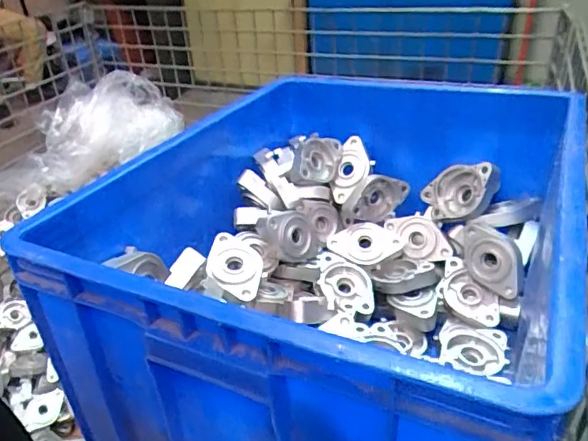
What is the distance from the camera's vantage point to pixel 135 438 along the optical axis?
1.526 feet

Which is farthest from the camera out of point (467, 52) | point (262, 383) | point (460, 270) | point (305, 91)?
point (467, 52)

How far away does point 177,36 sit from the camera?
4.013 feet

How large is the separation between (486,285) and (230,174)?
1.189 ft

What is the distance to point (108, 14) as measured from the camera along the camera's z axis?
1272 millimetres

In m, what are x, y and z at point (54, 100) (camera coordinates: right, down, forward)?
(-0.595, -0.300, 1.238)

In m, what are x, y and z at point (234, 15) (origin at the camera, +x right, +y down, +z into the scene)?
(-0.133, -0.461, 1.135)

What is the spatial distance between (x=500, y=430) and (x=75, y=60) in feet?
4.601

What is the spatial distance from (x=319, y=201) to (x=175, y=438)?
1.289 feet

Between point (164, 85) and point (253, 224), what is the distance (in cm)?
80.8

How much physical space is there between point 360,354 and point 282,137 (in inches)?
22.75

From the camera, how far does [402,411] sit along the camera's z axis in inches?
11.10

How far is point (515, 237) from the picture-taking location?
0.680 m

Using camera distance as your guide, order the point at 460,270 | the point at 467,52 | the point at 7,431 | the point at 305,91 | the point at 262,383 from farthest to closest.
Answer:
the point at 467,52, the point at 305,91, the point at 460,270, the point at 262,383, the point at 7,431

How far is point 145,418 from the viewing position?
0.438m

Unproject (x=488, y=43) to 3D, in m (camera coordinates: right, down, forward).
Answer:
(0.424, -0.385, 1.128)

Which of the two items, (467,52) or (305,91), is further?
(467,52)

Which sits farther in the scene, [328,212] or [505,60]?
[505,60]

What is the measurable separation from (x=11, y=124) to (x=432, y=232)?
1.045 meters

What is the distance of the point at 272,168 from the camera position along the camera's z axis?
0.665 metres

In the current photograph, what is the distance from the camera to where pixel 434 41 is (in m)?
1.131

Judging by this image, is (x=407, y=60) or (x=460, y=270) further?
(x=407, y=60)

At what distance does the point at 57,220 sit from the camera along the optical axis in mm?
437
